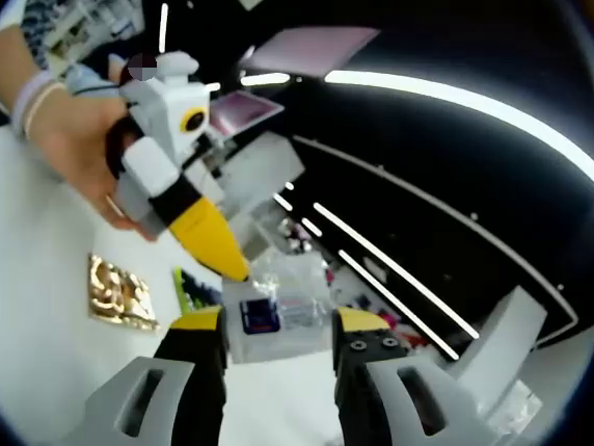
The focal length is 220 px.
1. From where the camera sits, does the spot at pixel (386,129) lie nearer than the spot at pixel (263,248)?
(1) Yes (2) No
1
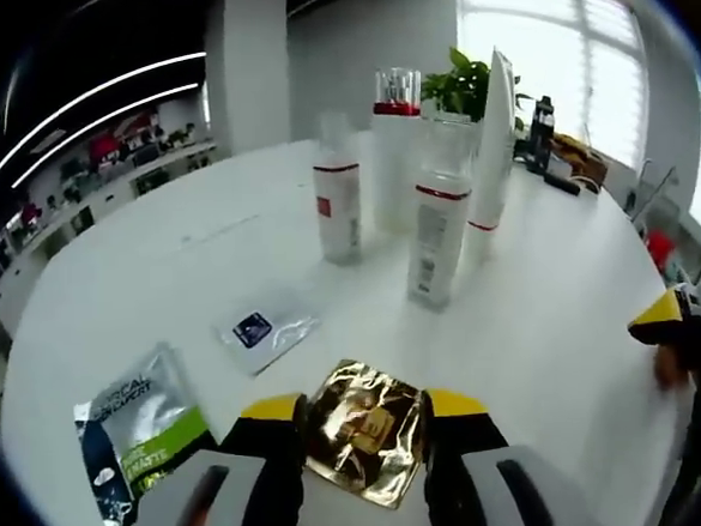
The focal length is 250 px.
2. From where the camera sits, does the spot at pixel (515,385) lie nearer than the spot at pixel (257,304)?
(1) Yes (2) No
1
